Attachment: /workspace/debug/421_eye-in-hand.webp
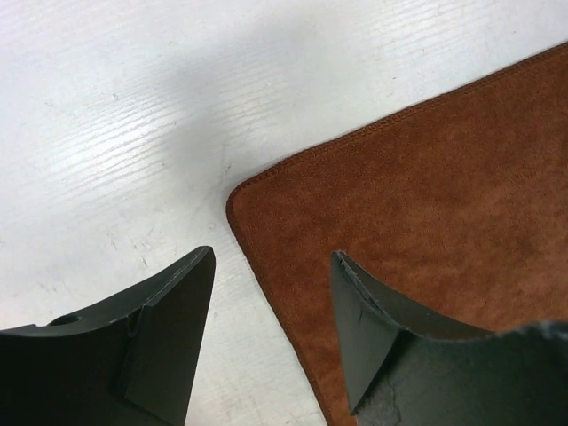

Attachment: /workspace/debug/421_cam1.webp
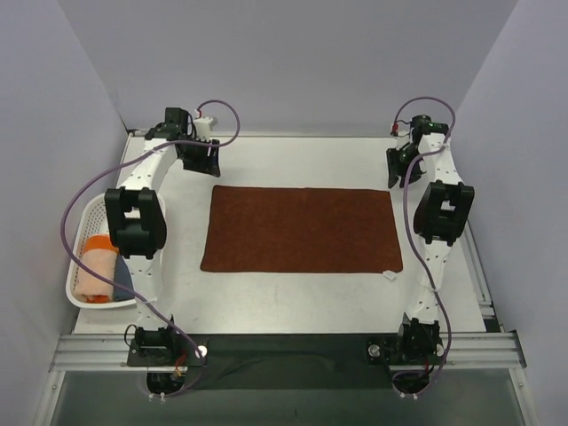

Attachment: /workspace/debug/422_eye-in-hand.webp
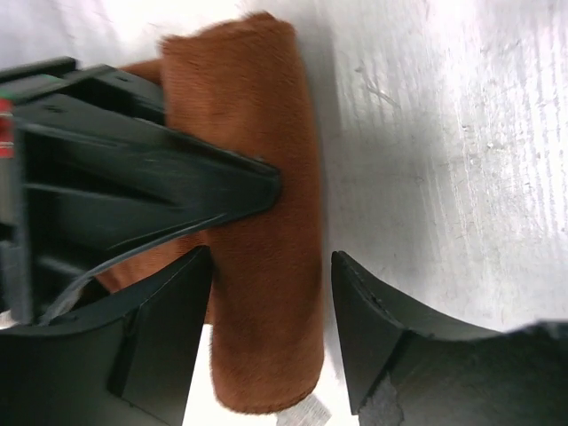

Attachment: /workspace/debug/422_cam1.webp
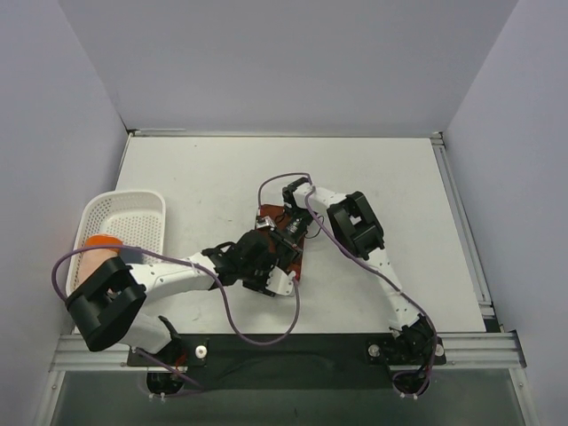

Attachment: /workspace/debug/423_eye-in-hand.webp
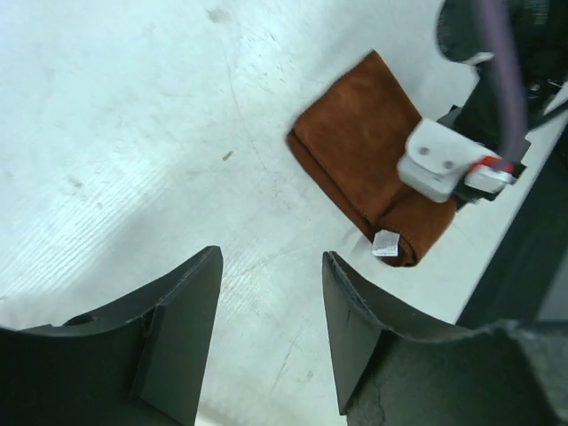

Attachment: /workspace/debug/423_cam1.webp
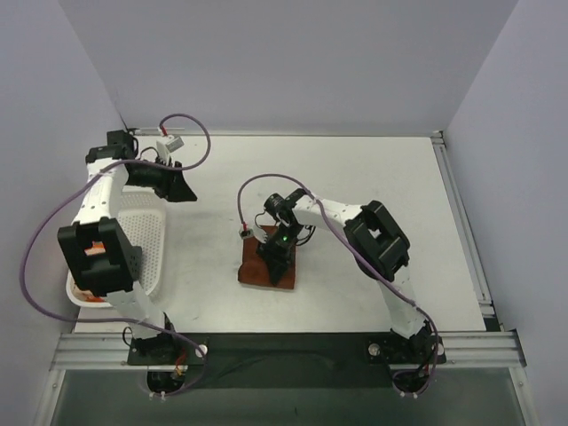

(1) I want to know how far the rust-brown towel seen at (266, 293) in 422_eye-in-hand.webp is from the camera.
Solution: 13.4 cm
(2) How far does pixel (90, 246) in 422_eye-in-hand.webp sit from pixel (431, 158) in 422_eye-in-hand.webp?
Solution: 13.5 cm
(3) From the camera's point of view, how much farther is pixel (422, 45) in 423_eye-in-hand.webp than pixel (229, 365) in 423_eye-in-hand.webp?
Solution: 10.6 cm
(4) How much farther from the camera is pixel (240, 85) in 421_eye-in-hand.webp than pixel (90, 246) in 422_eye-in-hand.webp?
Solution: 8.2 cm
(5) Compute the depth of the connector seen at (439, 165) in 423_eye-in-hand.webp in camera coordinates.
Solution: 24.4 cm
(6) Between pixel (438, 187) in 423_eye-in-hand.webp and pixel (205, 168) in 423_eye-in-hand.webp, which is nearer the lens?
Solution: pixel (438, 187) in 423_eye-in-hand.webp
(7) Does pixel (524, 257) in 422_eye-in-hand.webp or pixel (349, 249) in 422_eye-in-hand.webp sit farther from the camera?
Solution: pixel (349, 249) in 422_eye-in-hand.webp
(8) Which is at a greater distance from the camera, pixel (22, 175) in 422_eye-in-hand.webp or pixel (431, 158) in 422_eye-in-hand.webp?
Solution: pixel (431, 158) in 422_eye-in-hand.webp
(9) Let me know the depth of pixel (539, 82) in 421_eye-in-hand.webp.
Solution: 25.7 cm
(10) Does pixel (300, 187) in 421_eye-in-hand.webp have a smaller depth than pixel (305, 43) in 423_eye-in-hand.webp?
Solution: yes
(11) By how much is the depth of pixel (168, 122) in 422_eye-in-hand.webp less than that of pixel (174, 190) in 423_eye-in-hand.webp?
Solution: 17.6 cm
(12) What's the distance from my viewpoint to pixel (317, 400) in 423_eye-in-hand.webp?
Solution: 35.6 cm
